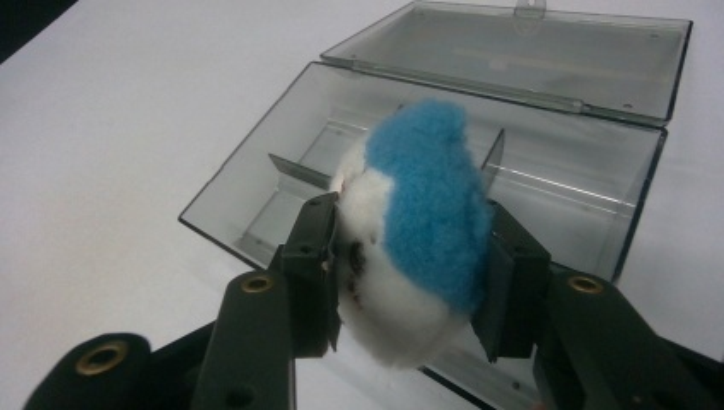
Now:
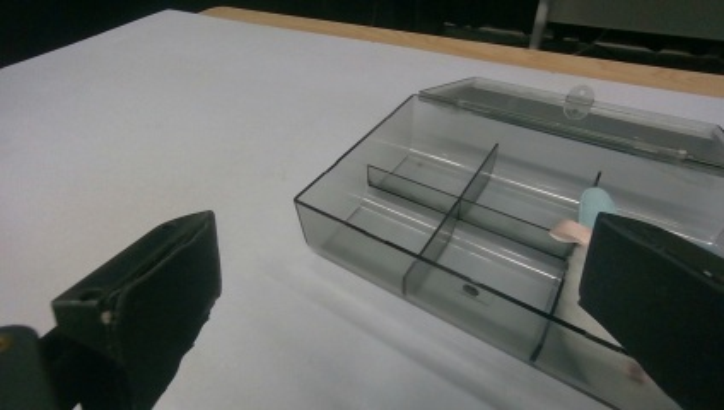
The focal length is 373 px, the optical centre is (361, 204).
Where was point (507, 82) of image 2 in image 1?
[454, 0]
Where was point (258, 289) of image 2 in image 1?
[185, 289]
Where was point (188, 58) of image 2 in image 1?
[138, 32]
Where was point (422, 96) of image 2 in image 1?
[320, 63]
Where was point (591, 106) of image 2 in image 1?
[543, 18]
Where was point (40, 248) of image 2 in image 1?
[25, 265]
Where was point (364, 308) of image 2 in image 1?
hidden
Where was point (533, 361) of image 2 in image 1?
hidden
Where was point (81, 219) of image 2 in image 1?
[53, 233]
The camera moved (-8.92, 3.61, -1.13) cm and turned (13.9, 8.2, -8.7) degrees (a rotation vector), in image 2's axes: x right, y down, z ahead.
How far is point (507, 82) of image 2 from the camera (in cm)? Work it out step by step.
Same point in image 1: (454, 0)
Lens distortion: small
Without the rotation = (454, 0) rotated by (-13.9, -8.2, 8.7) degrees = (413, 119)
Parallax in x = 413 - 507 = -94 px
Pixels from centre = 413 - 361 = 52 px
Depth = (focal length * move right - pixels from centre * move ahead) / parallax = (373 * (-8.92) - 52 * (-1.13)) / (-94) = (-3327.16 - (-58.76)) / (-94) = -3268.4 / (-94) = 34.8 cm
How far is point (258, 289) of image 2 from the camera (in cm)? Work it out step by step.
Same point in image 1: (185, 289)
Lens distortion: small
Without the rotation = (185, 289) rotated by (-13.9, -8.2, 8.7) degrees = (74, 366)
Parallax in x = 74 - 258 = -184 px
Pixels from centre = 74 - 361 = -287 px
Depth = (focal length * move right - pixels from centre * move ahead) / parallax = (373 * (-8.92) - (-287) * (-1.13)) / (-184) = (-3327.16 - 324.31) / (-184) = -3651.47 / (-184) = 19.8 cm
